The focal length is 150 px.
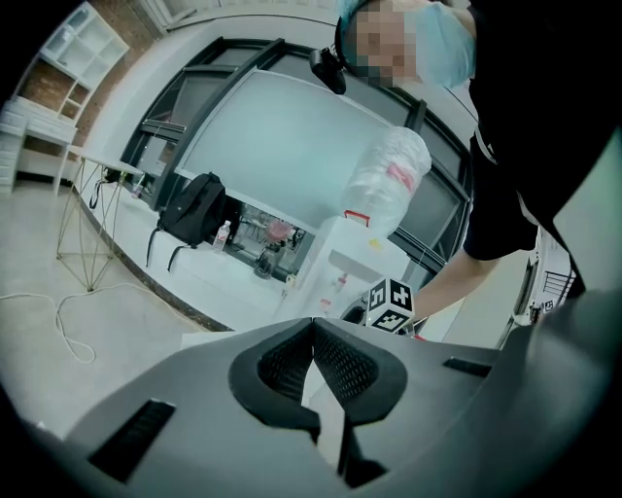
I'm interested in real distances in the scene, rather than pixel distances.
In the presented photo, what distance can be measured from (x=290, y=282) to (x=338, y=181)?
0.867 m

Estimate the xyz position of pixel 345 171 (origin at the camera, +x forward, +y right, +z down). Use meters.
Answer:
(1.097, 0.276, -0.618)

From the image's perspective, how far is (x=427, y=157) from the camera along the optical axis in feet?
1.522

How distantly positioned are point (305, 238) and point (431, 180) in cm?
139.9

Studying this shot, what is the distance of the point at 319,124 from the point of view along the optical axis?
1022 mm

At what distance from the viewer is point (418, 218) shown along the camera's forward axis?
1.206 m

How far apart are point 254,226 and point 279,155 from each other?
61.6cm

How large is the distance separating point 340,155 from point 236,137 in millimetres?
886

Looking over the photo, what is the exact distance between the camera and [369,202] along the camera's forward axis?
1.638ft

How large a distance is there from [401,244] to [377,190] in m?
0.830

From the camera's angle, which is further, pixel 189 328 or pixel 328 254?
pixel 189 328

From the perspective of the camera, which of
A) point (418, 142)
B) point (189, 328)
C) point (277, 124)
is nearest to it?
point (418, 142)

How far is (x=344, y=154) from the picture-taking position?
107.5cm

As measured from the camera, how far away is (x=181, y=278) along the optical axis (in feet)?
2.310

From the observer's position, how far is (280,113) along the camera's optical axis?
97.8 cm

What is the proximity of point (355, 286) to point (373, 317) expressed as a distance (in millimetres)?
266

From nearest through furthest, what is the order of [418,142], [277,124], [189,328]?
[418,142]
[189,328]
[277,124]

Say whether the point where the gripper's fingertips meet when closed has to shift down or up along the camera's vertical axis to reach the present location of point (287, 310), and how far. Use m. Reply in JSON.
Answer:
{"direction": "down", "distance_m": 0.161}

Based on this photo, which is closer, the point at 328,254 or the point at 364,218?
the point at 328,254

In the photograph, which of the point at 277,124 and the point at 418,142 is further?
the point at 277,124

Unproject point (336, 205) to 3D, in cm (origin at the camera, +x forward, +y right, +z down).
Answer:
(113.1, 20.0, -33.4)

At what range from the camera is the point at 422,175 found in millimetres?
498

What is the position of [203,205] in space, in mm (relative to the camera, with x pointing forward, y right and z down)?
(800, -694, -270)

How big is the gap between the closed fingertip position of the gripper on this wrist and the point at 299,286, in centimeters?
39.0

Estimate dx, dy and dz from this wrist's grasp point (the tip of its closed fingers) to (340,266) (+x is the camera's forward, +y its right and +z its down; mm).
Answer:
(364, 88, 8)

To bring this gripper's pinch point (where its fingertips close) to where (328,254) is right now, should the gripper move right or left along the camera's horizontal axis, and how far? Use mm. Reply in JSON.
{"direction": "right", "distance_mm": 46}

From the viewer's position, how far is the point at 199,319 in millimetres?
738
